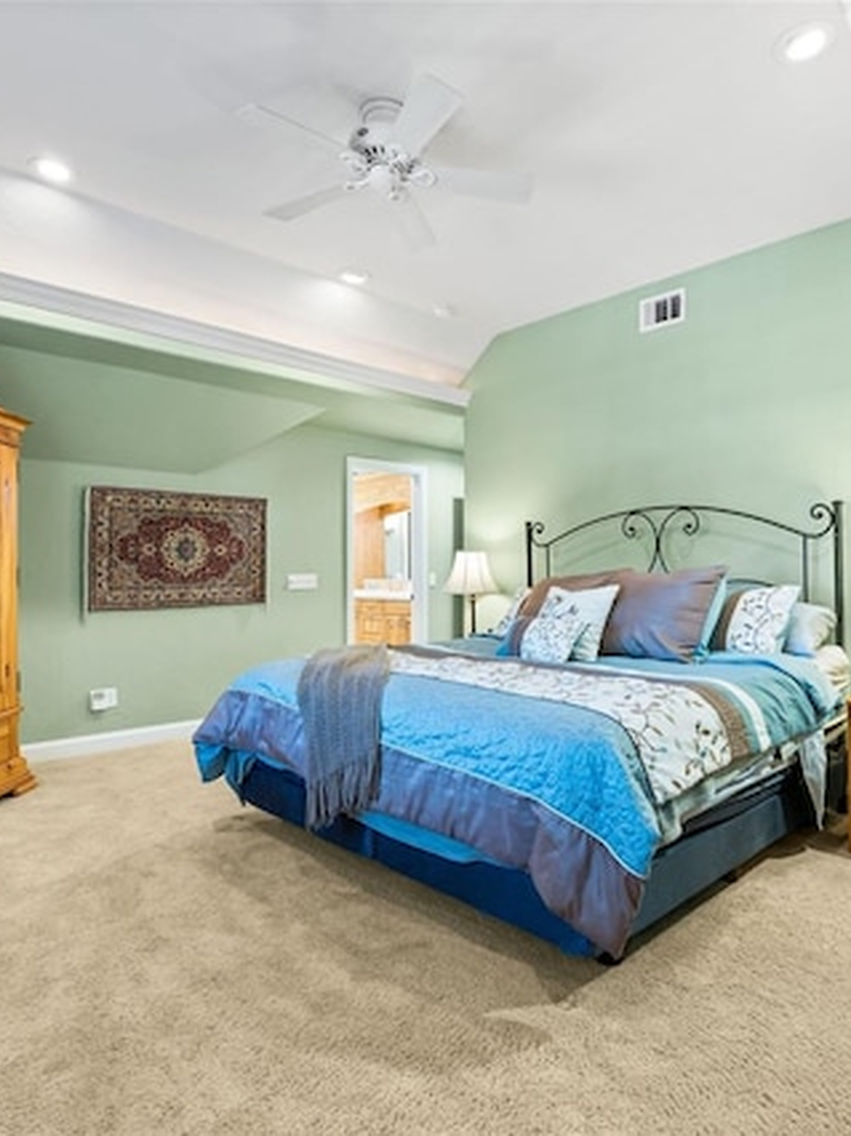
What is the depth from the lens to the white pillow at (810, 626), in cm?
322.9
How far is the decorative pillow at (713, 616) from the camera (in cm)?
326.6
